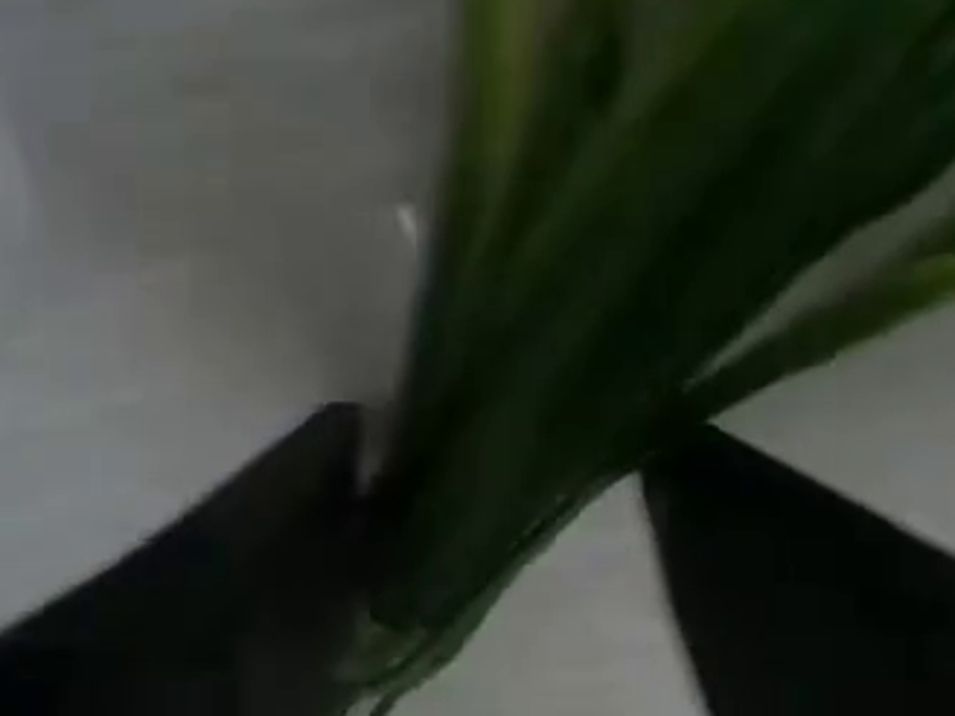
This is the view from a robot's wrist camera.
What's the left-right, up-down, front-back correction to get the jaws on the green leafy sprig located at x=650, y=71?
10mm to the right, 43mm up and 7mm back, relative to the hand.
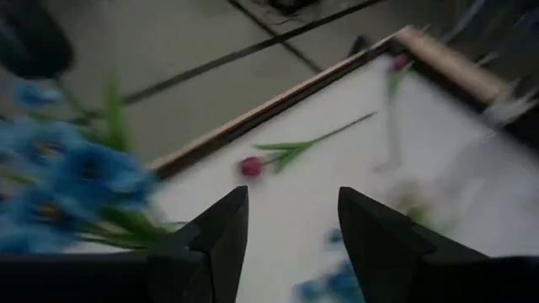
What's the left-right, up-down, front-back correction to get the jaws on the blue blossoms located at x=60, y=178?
105mm to the left, 4mm up and 14mm forward, relative to the hand.
